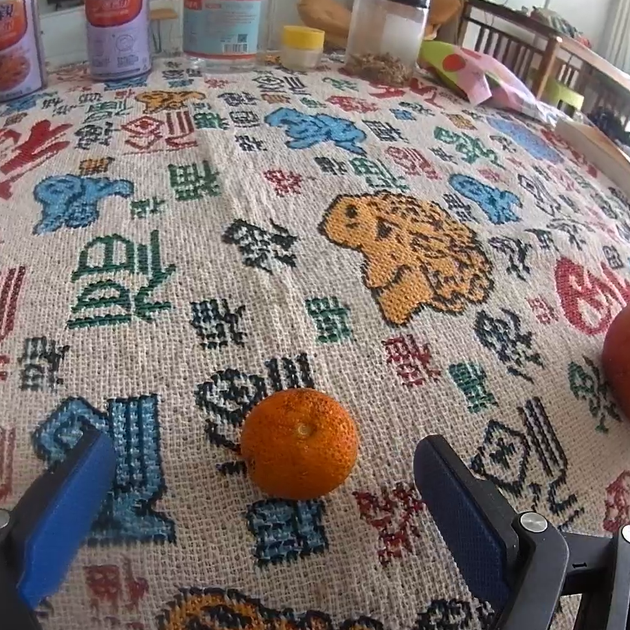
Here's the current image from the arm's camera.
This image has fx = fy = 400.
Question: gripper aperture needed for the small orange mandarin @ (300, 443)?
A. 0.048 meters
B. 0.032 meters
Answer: B. 0.032 meters

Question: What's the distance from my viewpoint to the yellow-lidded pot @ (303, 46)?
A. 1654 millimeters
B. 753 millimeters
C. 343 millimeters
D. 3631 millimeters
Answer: C. 343 millimeters

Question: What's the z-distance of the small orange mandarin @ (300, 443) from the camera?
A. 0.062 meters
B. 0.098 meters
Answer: B. 0.098 meters

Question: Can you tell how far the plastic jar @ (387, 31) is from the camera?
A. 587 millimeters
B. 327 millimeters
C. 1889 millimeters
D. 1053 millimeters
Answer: B. 327 millimeters

